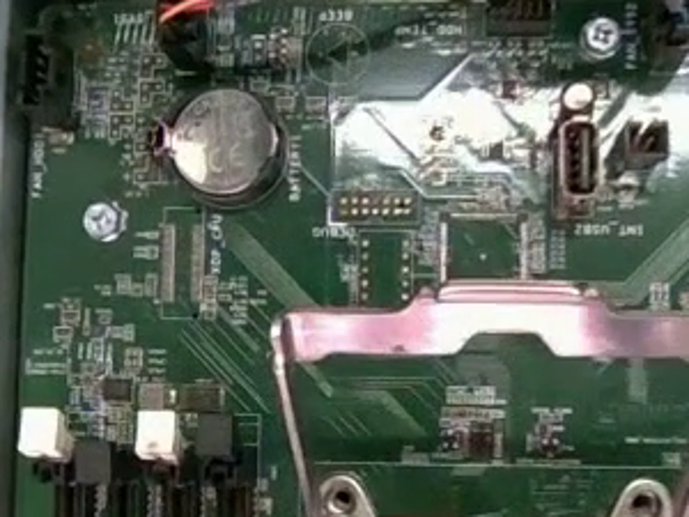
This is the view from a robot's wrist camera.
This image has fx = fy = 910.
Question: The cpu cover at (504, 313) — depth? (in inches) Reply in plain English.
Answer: Along the camera's viewing axis, the cpu cover at (504, 313) is 4.5 inches out.

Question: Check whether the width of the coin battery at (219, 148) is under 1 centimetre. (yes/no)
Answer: No.

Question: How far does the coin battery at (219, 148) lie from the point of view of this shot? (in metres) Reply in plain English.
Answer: Along the camera's viewing axis, the coin battery at (219, 148) is 0.168 metres out.

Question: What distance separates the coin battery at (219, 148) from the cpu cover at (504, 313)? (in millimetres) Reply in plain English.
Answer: Measured point to point, the coin battery at (219, 148) and the cpu cover at (504, 313) are 79 millimetres apart.

